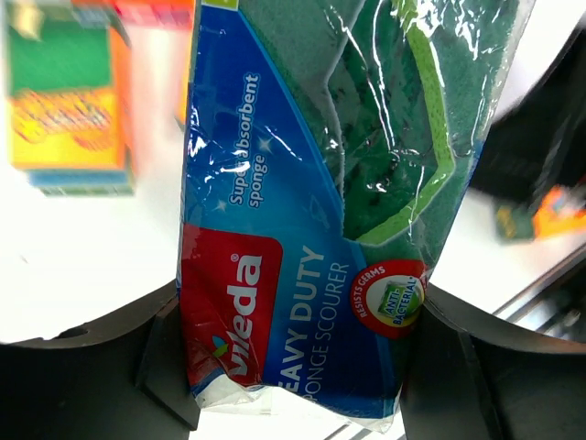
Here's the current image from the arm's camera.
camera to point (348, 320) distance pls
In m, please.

Approximately 0.093 metres.

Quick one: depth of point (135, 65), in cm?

About 31.0 centimetres.

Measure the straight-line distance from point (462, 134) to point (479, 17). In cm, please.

Around 2.3 centimetres, point to point.

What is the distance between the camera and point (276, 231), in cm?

It's roughly 8.5 centimetres from the lens.

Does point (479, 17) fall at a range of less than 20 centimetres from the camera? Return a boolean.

True

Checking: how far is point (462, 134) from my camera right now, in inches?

Its depth is about 3.1 inches.

